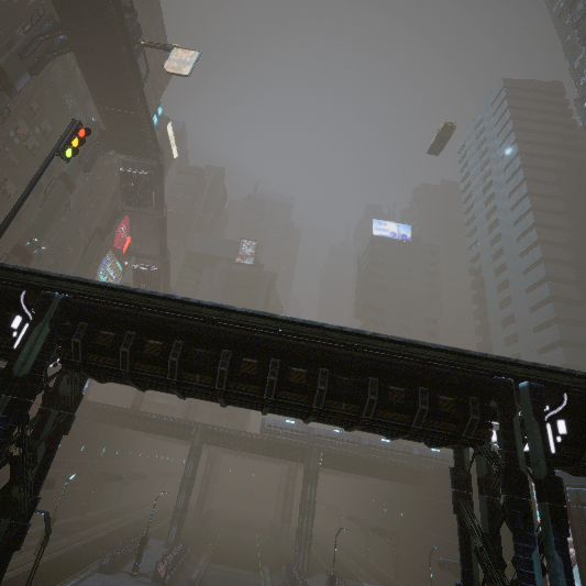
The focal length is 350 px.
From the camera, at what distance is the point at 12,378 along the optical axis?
353 inches

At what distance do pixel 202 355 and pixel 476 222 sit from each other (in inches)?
2830

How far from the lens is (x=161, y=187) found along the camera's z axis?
43.0 meters

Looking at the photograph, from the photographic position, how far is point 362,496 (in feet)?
207

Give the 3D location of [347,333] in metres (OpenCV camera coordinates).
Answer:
(1.44, 1.07, 9.54)

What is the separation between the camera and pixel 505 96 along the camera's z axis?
2626 inches

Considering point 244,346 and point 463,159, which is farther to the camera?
point 463,159

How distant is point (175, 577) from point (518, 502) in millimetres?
31555

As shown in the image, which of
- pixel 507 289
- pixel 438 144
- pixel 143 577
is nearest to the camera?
pixel 143 577

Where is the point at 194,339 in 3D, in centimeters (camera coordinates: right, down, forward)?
(-276, 127, 965)

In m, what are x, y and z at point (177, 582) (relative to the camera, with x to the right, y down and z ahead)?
(-9.67, 23.98, 29.54)

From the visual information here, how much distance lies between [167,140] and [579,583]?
270ft

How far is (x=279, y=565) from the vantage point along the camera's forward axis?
40.3 metres

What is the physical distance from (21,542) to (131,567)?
24485mm

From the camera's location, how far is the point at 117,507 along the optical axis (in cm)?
5284

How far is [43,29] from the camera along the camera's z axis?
27.0 metres

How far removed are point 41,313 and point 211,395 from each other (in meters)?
5.48

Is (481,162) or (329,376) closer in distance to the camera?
(329,376)

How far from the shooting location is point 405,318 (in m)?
79.3

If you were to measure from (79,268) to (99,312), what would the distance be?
36.1 m

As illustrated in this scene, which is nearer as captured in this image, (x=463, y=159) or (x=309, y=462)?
(x=309, y=462)

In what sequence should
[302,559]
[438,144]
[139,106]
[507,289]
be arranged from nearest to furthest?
[139,106] → [302,559] → [438,144] → [507,289]

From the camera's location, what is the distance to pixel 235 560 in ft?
139
